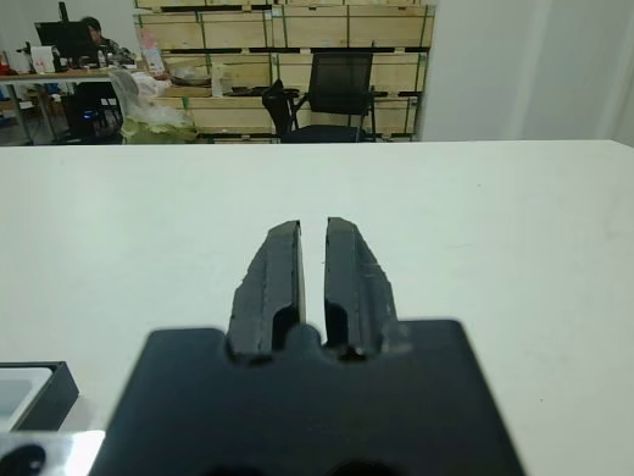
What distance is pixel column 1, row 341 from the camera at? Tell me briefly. The depth is 0.21 m.
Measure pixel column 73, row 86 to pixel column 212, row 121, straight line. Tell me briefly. Somewhere around 1.94 m.
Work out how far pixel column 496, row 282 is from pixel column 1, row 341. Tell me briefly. It comes to 0.32 m.
